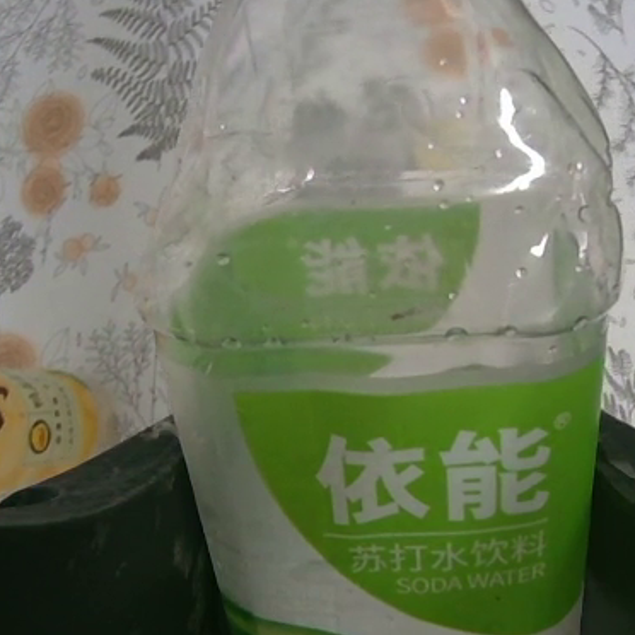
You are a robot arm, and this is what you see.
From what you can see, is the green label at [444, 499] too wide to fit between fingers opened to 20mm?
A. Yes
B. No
A
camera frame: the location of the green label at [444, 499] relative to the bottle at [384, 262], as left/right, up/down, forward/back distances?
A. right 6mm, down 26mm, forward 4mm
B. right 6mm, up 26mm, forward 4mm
A
